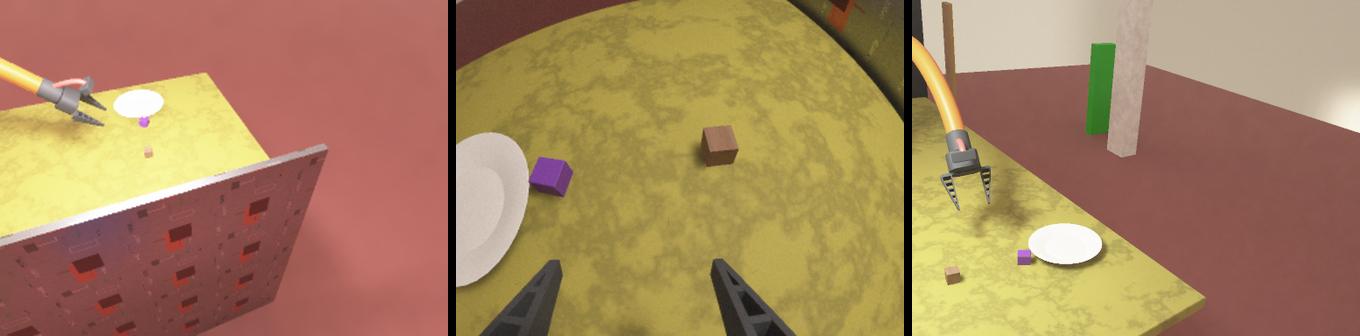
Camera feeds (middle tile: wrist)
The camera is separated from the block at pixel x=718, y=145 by 23.1 cm.
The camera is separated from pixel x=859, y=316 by 18.4 cm.
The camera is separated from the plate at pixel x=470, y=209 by 21.7 cm.
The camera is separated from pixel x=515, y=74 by 32.7 cm.
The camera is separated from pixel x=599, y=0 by 182.0 cm.
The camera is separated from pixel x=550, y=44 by 36.0 cm.
